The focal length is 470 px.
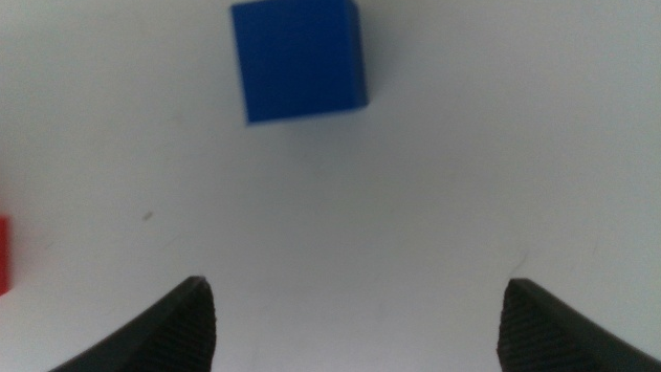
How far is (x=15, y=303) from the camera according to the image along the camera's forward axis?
1.055 feet

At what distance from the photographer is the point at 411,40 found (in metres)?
0.250

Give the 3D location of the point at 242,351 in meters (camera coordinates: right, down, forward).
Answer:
(-0.055, 0.104, 0.300)

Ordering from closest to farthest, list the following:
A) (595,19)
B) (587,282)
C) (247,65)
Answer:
(247,65) < (595,19) < (587,282)

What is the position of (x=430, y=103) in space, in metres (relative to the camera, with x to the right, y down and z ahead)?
(0.053, -0.044, 0.254)

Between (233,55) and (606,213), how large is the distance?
218mm

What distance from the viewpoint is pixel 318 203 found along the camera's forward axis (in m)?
0.275

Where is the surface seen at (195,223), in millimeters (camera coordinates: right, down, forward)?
(-82, 23, 290)

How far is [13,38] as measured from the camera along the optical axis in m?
0.289

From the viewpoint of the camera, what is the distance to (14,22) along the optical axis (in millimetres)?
287

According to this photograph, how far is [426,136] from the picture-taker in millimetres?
257

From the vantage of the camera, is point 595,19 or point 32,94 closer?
point 595,19

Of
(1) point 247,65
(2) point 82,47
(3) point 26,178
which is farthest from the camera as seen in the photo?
(3) point 26,178

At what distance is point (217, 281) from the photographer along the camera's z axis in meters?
0.295

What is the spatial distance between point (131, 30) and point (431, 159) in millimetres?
187

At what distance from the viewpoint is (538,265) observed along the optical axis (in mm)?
258

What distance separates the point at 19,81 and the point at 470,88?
0.883 ft

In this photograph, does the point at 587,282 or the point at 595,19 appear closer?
the point at 595,19

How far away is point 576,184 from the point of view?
0.248m

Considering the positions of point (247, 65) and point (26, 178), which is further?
point (26, 178)

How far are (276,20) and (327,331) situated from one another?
18.1cm

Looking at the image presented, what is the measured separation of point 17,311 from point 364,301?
0.236 meters

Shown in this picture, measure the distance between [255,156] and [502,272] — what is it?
154 millimetres
